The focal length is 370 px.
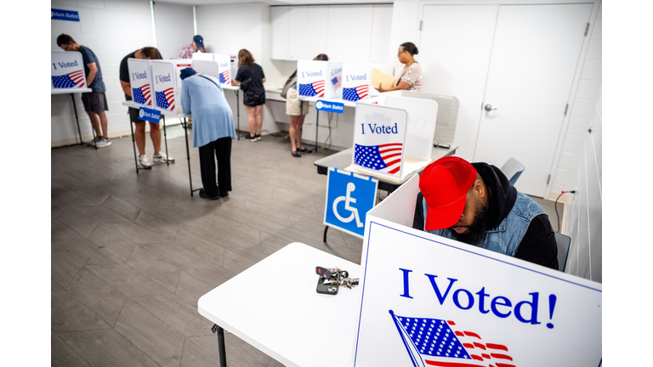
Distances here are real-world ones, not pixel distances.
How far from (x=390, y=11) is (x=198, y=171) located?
3450 millimetres

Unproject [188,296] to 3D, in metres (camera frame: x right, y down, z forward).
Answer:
(-0.86, 0.71, 2.29)

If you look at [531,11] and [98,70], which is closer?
[531,11]

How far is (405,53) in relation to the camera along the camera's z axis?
435 cm

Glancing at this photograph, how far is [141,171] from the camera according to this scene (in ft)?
14.9

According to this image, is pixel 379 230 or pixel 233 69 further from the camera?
pixel 233 69

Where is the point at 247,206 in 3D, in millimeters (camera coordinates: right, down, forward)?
(-794, 225, 3660)

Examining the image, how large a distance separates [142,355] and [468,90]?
4.16m

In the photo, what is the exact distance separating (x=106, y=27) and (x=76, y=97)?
1.18 metres

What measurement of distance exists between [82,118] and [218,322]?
5.74m

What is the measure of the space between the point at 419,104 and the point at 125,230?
2621mm

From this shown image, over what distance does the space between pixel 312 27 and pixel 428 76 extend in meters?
2.33

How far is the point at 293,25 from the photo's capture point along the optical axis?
19.9 feet

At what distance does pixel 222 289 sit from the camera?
127 cm

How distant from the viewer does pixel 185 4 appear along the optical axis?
6703 millimetres

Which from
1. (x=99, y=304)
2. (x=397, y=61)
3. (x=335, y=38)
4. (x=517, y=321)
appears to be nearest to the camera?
(x=517, y=321)

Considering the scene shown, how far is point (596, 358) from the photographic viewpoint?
2.25 ft

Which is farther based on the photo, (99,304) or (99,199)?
(99,199)

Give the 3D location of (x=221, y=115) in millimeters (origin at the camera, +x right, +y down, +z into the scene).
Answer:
(-974, -627, 3400)

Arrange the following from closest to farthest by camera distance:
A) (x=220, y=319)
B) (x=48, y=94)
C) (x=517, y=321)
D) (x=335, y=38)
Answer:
(x=48, y=94) → (x=517, y=321) → (x=220, y=319) → (x=335, y=38)

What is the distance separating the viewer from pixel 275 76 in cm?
673

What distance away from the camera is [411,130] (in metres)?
2.96

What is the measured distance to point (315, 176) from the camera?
4.65 meters
